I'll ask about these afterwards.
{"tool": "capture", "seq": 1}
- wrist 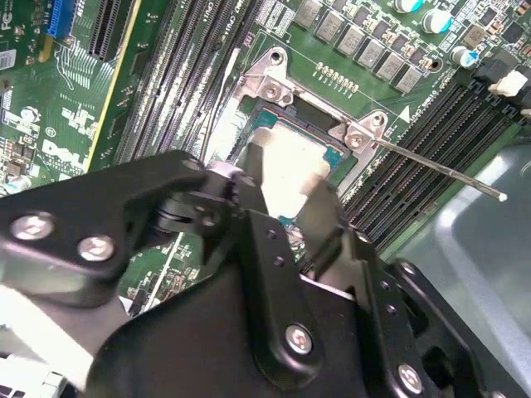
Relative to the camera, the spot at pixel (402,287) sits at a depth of 11 cm.
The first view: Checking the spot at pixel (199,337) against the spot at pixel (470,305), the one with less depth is the spot at pixel (199,337).
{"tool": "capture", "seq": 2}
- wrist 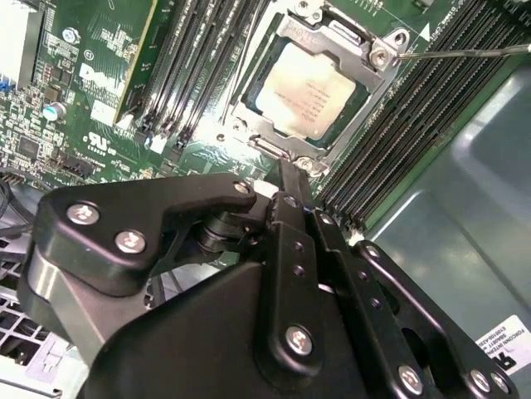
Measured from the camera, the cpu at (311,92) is 18 cm away.
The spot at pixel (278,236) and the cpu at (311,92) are 11 cm apart.
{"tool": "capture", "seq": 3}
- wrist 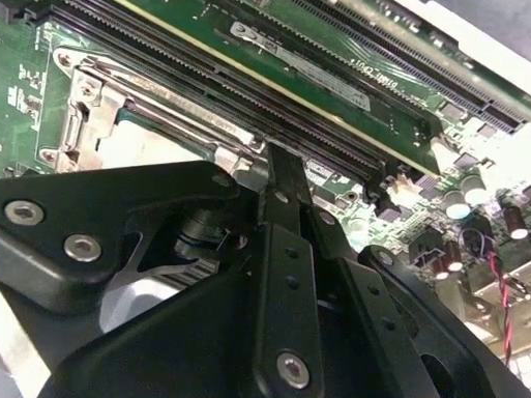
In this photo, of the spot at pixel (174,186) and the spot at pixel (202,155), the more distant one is the spot at pixel (202,155).
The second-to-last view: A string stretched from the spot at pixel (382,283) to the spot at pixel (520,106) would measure 14 cm.
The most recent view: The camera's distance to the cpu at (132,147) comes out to 17 cm.
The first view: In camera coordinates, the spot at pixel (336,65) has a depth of 15 cm.
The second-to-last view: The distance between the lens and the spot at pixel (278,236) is 9 cm.
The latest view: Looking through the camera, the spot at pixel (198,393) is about 6 cm away.
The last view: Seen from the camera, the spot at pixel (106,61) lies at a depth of 15 cm.
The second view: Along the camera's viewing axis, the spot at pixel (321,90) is 18 cm out.
